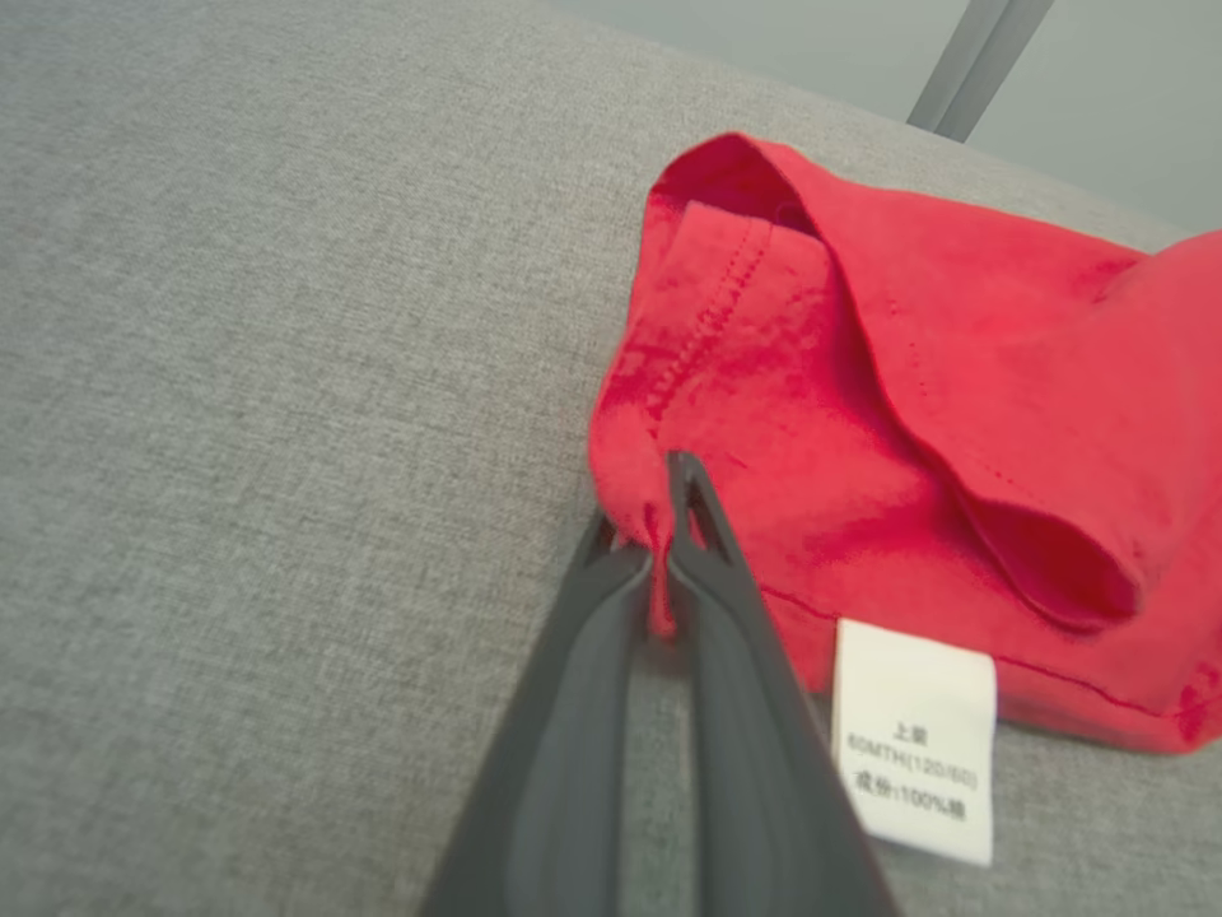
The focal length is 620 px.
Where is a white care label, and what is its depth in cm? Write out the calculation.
Position in the image: (915, 739)
Opposite edges: (910, 847), (914, 636)
Size in the image = sqrt((914 - 910)**2 + (847 - 636)**2) = 211 px
Real size ~ 3.2 cm
Depth = focal length * real size / size in the image = 620 * 3.2 / 211 = 9.4 cm
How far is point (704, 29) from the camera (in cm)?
56.7
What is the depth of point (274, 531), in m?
0.105
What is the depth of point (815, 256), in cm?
13.4
